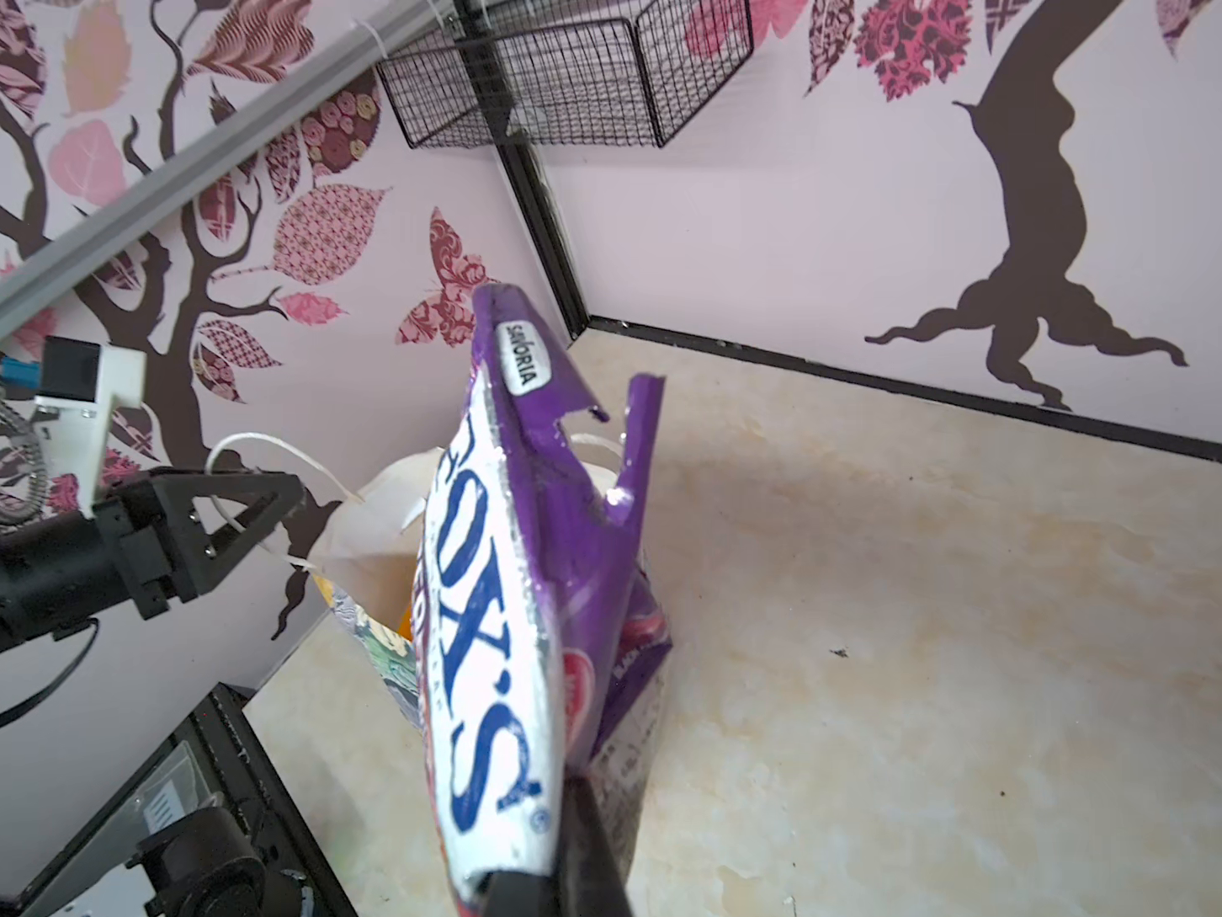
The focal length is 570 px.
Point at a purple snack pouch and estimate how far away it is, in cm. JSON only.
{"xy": [540, 626], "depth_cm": 8.1}
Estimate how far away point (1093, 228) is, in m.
0.464
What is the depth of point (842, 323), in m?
0.665
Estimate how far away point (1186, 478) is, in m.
0.466
